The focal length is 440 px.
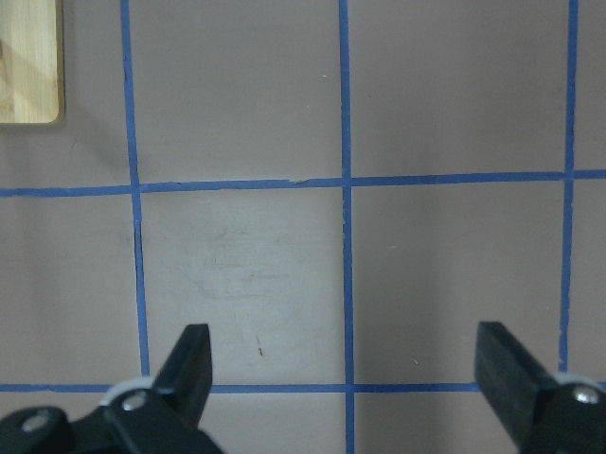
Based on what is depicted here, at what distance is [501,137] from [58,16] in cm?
50.1

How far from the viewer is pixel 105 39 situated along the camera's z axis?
488 mm

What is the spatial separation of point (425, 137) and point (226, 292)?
282 mm

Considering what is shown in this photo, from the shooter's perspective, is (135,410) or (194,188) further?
(194,188)

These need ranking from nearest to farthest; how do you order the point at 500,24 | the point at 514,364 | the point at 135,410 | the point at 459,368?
the point at 135,410 < the point at 514,364 < the point at 500,24 < the point at 459,368

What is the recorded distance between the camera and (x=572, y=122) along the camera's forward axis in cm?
47.2

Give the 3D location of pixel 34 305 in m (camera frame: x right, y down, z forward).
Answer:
(-0.325, 0.095, 0.520)

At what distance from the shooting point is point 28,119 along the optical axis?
0.492 m

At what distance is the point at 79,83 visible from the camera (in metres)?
0.494

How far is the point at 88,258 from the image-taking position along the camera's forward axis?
512 mm

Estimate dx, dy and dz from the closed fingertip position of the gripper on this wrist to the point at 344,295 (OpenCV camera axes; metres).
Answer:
(0.026, 0.041, 0.342)

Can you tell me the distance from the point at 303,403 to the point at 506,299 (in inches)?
10.20

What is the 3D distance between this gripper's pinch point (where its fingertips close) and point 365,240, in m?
0.340

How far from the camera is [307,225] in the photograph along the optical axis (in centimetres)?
49.6

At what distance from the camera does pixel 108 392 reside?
1.724ft

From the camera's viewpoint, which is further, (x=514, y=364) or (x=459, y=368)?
(x=459, y=368)

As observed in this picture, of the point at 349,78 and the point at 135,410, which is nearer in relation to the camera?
the point at 135,410

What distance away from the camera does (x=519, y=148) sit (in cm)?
47.7

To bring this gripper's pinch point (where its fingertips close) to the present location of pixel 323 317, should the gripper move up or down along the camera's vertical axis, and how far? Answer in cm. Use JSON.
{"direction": "down", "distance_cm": 6.6}

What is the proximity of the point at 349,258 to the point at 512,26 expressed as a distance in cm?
30.1

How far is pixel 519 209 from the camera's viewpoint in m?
0.483

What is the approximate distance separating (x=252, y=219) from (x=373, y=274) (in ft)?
0.490

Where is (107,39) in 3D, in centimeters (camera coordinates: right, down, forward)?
(-22.5, -20.6, 48.8)

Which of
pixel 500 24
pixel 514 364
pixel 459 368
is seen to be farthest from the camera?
pixel 459 368

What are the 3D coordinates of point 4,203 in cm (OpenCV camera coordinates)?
(-35.4, -2.5, 51.0)

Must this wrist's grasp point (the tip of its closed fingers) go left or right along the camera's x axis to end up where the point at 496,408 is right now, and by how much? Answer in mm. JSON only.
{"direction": "right", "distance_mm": 42}

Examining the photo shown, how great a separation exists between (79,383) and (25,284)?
0.438ft
